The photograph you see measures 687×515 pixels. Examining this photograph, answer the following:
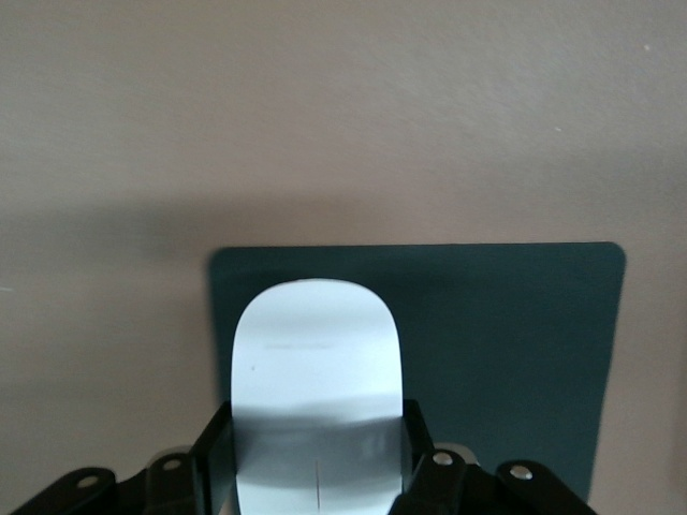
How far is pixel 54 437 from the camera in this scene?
8.46 inches

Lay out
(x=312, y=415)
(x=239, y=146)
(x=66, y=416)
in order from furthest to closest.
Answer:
1. (x=66, y=416)
2. (x=239, y=146)
3. (x=312, y=415)

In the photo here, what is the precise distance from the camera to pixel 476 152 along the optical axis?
18.8 centimetres

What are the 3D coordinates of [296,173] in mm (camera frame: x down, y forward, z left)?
(-40, 188, 23)

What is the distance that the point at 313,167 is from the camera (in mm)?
187

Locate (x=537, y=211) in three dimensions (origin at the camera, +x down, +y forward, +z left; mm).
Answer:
(-24, 196, -90)

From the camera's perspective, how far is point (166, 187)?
187mm

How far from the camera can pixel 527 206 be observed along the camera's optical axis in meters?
0.195

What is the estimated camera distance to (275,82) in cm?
17.8

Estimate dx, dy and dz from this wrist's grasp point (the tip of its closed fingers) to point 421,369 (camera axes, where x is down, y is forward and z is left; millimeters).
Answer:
(-7, 48, -48)

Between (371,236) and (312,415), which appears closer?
(312,415)

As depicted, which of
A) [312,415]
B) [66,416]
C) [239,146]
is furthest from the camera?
[66,416]

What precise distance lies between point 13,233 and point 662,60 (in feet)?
0.988

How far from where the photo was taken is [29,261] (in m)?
0.193

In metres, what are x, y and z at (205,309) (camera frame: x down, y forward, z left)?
(0.023, 0.202, 0.069)

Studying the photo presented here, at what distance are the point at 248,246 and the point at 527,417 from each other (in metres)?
0.172

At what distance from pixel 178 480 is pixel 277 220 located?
0.378ft

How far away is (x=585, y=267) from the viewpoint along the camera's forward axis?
0.203 metres

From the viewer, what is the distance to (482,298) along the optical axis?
20.5cm

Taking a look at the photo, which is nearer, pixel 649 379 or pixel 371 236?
pixel 371 236

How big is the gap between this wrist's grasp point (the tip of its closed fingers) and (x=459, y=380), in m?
0.085

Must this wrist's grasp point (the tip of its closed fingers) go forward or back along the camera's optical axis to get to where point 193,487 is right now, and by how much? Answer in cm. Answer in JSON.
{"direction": "back", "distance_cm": 6.2}

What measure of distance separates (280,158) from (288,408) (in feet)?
0.348

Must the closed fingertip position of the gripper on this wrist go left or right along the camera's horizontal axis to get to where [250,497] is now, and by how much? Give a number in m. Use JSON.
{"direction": "left", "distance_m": 0.024}

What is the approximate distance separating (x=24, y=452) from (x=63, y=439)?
0.022m

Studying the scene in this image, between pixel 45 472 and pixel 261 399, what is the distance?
0.164m

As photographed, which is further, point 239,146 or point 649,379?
point 649,379
